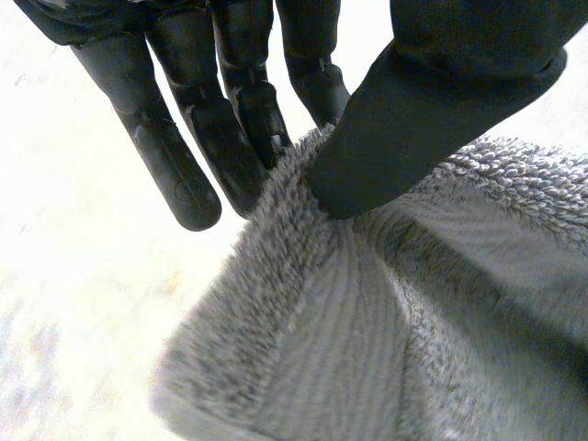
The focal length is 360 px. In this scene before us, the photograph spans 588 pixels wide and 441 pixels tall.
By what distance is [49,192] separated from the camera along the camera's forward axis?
598 millimetres

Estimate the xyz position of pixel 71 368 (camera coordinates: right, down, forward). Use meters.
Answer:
(-0.357, 0.232, 0.571)

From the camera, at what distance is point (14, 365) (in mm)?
554

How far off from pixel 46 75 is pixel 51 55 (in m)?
0.039

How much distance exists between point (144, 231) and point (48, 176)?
18.0 centimetres

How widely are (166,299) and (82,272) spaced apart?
14.3 cm

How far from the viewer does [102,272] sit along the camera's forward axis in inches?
23.64

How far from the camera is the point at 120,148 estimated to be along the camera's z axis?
2.084ft

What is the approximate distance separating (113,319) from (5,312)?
15.7 centimetres

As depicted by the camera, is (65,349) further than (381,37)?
No

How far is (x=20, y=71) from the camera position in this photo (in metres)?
0.612

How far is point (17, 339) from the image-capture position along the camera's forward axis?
1.835 ft

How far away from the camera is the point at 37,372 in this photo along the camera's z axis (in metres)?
0.559

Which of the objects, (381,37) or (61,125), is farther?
(381,37)

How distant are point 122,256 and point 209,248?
144mm

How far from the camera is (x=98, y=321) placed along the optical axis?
0.589 m

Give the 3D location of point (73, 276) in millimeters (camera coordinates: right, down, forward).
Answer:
(-364, 87, 590)

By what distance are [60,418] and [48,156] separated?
1.390ft

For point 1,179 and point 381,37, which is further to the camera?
point 381,37

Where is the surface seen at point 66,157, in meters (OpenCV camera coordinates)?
(-0.391, -0.113, 0.612)

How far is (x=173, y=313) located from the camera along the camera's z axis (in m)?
0.618
